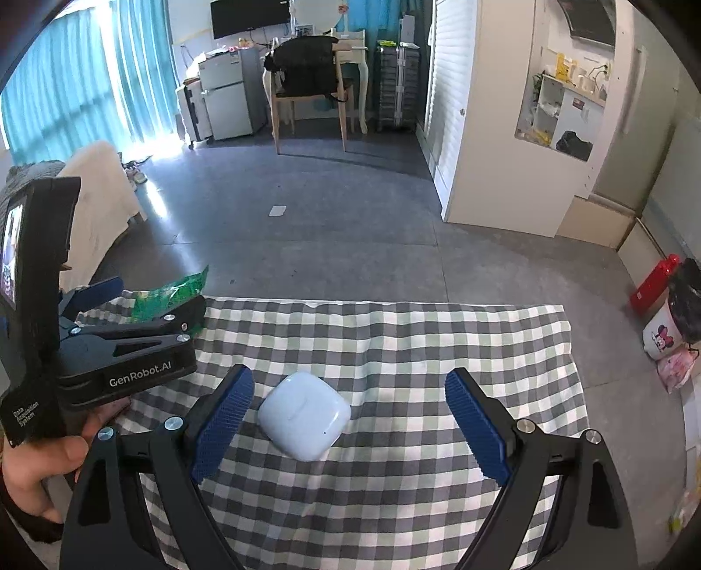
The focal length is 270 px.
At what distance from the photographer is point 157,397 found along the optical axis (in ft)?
0.53

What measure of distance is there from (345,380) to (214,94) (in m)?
2.42

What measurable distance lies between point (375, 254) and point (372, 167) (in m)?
0.71

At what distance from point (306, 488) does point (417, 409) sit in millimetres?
85

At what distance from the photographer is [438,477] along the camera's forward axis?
0.13 meters

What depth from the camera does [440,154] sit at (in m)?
1.14

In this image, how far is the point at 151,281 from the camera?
0.94 m

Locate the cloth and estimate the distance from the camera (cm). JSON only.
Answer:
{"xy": [394, 333], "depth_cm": 18.7}

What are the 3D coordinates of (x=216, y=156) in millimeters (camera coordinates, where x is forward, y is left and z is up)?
(1700, 1024, 1058)

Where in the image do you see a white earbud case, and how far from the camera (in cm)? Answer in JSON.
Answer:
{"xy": [304, 415], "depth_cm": 14.5}

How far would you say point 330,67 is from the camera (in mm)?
1067

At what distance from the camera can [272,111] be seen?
4.344 ft

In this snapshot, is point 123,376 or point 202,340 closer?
point 123,376

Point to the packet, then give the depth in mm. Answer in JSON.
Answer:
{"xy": [171, 293], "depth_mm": 209}

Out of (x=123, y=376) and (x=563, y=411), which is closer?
(x=123, y=376)

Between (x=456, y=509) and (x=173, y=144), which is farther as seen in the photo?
(x=173, y=144)

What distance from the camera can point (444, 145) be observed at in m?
1.08

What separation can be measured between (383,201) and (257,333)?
1.10 m

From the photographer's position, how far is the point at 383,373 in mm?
172

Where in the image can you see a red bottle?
(655, 283)

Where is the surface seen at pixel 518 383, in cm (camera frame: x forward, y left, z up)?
(15.9, -12.0, -6.3)
